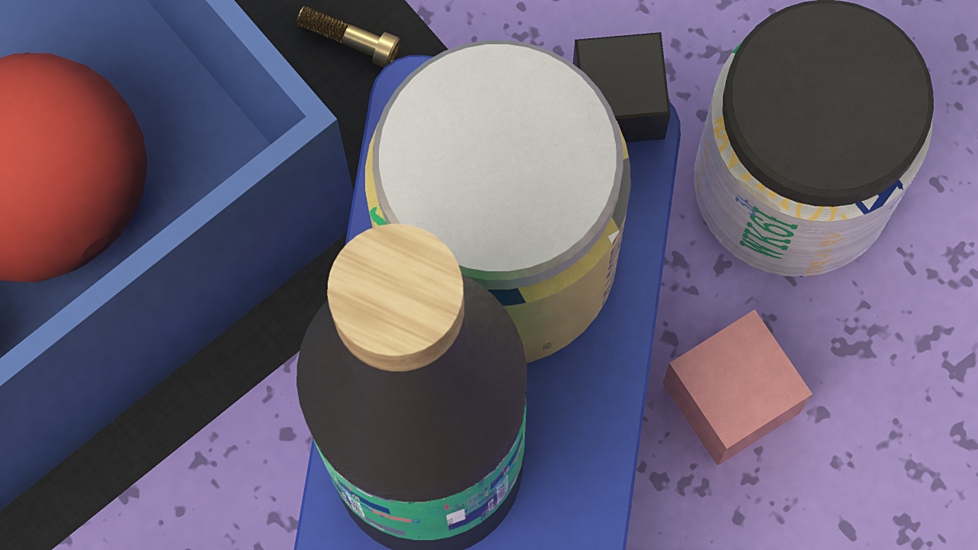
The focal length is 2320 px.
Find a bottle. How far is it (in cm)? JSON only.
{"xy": [415, 393], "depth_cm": 54.8}
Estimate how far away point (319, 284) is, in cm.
83.1
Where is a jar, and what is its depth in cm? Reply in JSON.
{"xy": [509, 180], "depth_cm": 64.5}
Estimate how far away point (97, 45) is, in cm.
85.1
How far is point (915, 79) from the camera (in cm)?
74.3
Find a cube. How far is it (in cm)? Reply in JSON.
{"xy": [629, 81], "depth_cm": 73.7}
